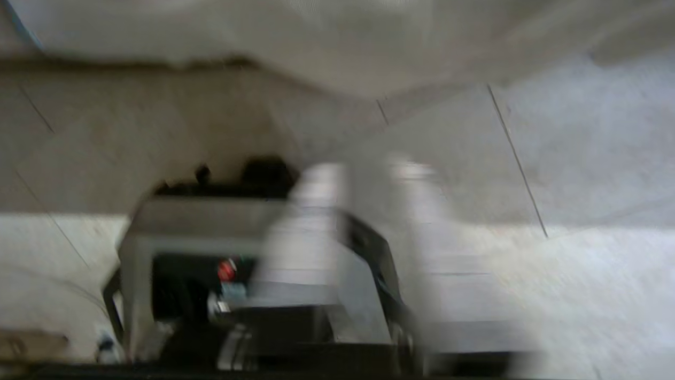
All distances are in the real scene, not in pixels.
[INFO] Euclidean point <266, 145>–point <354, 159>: 18.3 centimeters.
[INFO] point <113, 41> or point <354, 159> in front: Point <113, 41>.
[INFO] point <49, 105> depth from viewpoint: 79.4 centimeters.
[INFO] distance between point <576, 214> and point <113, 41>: 71.5 centimeters.
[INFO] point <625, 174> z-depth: 57.8 centimeters.
